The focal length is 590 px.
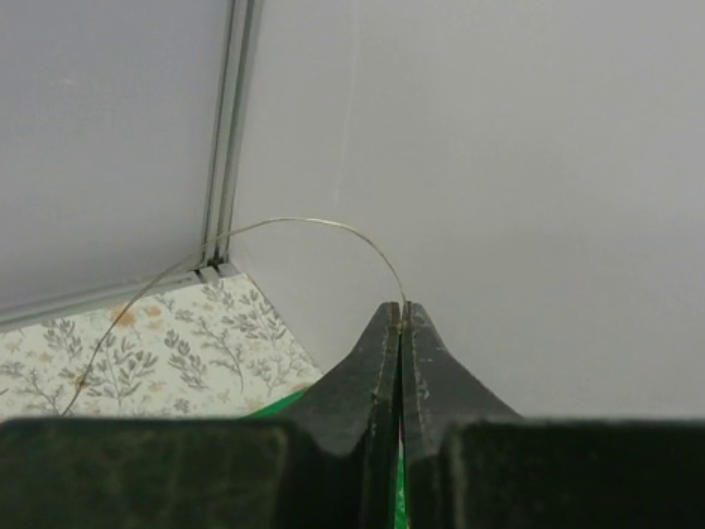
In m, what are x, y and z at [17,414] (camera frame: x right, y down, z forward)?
(-0.351, 0.157, 0.652)

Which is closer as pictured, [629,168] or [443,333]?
[629,168]

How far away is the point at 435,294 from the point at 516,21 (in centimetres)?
25.9

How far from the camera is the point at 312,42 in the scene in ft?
2.082

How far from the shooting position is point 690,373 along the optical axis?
1.250ft

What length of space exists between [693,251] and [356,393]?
1.149 feet

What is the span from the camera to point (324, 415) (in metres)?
0.079

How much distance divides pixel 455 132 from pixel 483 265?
11.9cm

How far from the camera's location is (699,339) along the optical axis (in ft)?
1.213

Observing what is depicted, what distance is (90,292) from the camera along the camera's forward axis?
83.4 cm

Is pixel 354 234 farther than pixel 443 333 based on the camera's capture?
Yes

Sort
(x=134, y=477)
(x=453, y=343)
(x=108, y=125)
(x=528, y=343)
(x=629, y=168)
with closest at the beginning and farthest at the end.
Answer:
(x=134, y=477)
(x=629, y=168)
(x=528, y=343)
(x=453, y=343)
(x=108, y=125)

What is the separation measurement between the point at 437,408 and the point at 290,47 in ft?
2.146

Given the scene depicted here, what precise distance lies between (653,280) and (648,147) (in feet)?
0.299

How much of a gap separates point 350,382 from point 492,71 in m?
0.414

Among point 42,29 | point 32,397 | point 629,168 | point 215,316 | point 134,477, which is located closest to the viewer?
point 134,477

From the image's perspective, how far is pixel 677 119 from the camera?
34.8 centimetres

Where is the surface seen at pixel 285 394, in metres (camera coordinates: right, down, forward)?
(-0.082, 0.162, 0.749)

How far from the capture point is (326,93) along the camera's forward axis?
25.01 inches

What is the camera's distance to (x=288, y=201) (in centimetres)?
75.5

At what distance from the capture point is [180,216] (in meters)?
0.871

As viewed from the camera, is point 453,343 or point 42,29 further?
point 42,29

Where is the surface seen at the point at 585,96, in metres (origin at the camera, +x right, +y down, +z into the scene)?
(0.163, -0.118, 0.395)
